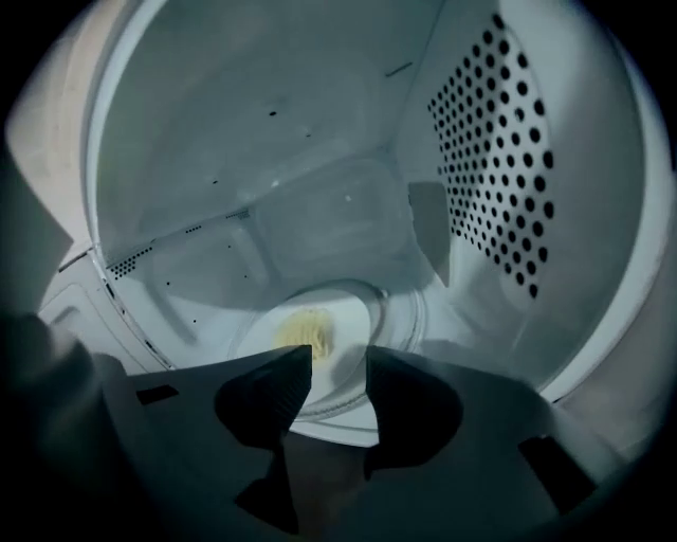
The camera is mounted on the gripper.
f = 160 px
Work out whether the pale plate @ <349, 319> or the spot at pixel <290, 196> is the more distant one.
spot at pixel <290, 196>
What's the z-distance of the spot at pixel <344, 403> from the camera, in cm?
10.4
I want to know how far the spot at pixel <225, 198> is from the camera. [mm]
195
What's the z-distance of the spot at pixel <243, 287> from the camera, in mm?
289
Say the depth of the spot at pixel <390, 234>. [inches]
9.8
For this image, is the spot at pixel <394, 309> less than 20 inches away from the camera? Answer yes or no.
Yes
